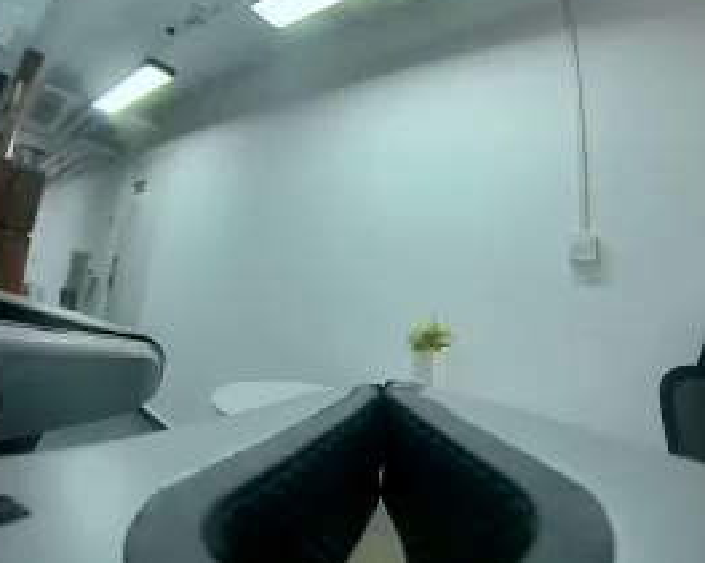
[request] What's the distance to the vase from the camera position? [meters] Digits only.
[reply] 1.22
